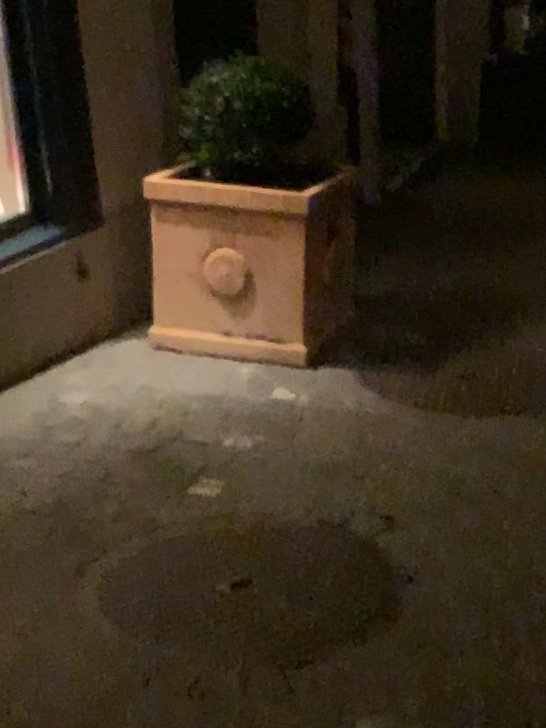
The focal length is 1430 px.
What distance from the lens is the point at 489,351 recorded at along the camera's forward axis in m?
4.66

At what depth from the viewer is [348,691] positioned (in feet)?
8.73

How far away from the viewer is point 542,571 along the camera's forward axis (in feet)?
10.2

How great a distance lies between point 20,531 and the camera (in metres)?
3.36

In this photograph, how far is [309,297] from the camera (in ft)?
15.4

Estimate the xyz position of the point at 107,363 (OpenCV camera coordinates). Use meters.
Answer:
(-0.51, 0.00, 4.55)

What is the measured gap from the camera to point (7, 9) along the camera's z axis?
448cm

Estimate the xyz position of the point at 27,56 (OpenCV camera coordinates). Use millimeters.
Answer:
(-746, -940, 4522)

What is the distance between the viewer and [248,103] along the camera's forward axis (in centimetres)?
455

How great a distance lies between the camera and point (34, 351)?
454 cm

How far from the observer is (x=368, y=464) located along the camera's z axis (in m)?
3.73

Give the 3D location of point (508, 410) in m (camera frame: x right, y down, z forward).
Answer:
(0.68, 0.14, 4.10)
